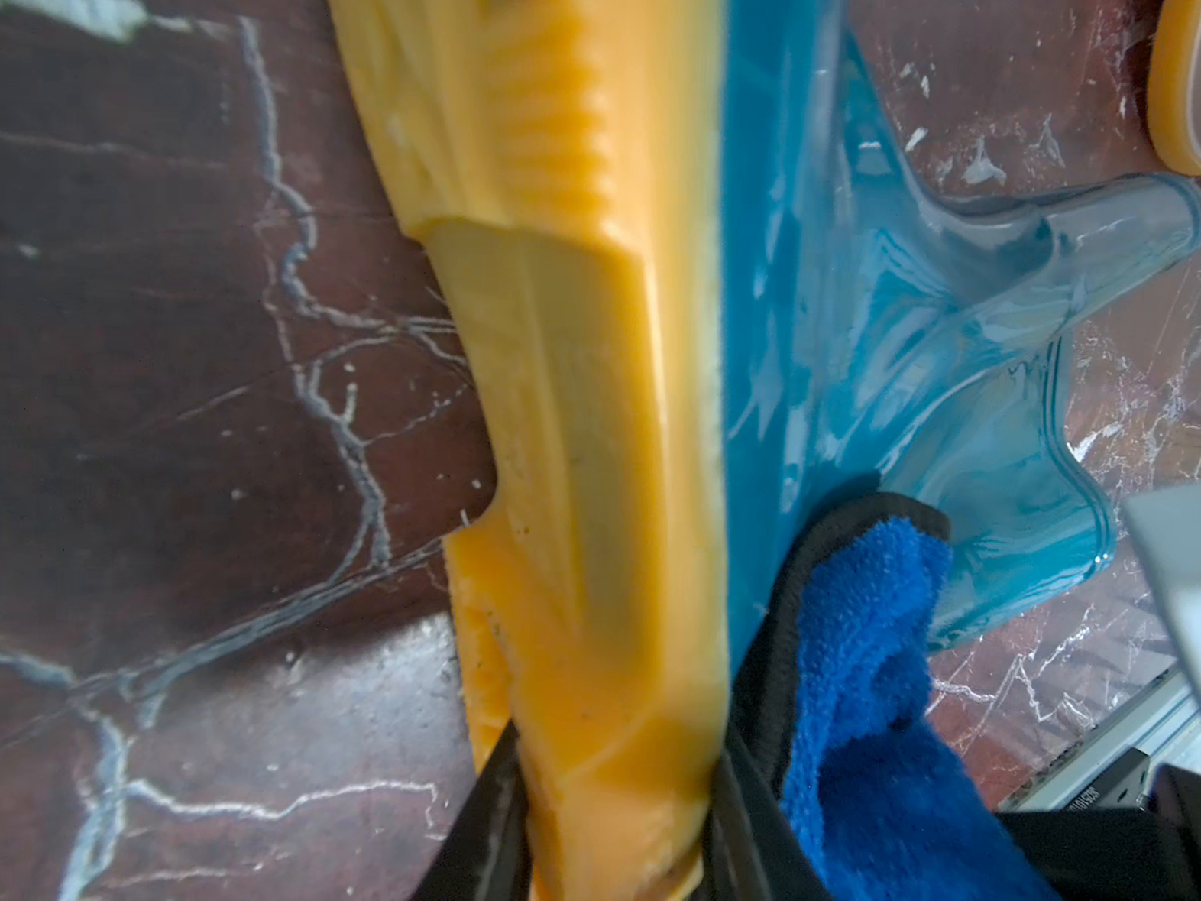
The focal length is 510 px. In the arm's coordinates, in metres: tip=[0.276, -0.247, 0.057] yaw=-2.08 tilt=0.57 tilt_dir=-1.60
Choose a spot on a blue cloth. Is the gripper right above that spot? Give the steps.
Blue cloth: pixel (895, 826)
Spot straight below the gripper: (615, 731)
Gap right in the image ≈ 0.044 m
Gap up in the image ≈ -0.017 m
Image right, in the arm's axes = (cos(yaw), sin(yaw)) = (cos(-2.08), sin(-2.08)) = (-0.487, -0.873)
Image up, in the arm's axes = (-sin(yaw), cos(yaw)) = (0.873, -0.487)
Move = gap right * image right + gap up * image up = 0.044 * (-0.487, -0.873) + (-0.017) * (0.873, -0.487) = (-0.036, -0.030) m
Target = tip + move = (0.276, -0.247) + (-0.036, -0.030) = (0.240, -0.277) m
Distance to move = sqrt((-0.036)^2 + (-0.030)^2) = 0.047 m
Lined up (within 0.02 m)? 0.047 >= 0.02, so no
